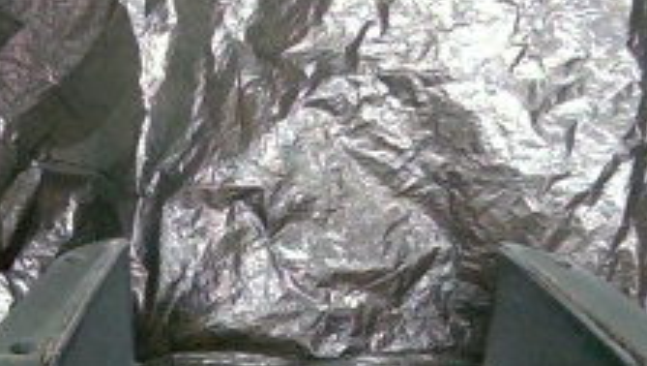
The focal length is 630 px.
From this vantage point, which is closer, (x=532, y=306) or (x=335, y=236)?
(x=532, y=306)

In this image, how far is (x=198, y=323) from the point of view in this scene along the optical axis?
0.098m

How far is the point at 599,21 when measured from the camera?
0.383ft

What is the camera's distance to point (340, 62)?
107 millimetres

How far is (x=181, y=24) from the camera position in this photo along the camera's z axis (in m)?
0.110

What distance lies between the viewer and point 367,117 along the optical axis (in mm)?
106

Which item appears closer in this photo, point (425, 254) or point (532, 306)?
point (532, 306)

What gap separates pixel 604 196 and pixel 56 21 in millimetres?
96

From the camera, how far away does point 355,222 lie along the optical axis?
10.2 centimetres

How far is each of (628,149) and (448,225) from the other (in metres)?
0.032

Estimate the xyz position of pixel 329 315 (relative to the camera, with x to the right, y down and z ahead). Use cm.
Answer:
(0.1, 2.1, 9.9)

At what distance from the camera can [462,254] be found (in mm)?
104

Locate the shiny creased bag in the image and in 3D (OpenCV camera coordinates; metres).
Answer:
(340, 114), at (0.003, -0.011, 0.106)

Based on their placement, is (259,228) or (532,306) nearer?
(532,306)

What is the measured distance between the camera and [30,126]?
0.332ft

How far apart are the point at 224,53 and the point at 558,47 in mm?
56

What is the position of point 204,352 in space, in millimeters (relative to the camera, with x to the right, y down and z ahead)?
(-19, 27, 98)

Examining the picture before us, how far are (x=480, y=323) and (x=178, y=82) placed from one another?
62 millimetres
